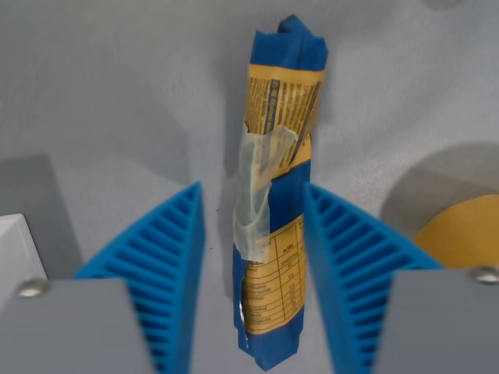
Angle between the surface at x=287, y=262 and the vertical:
42 deg
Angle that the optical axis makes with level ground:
69 deg
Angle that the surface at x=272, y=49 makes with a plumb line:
39 deg
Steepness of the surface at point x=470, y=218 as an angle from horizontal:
86 deg
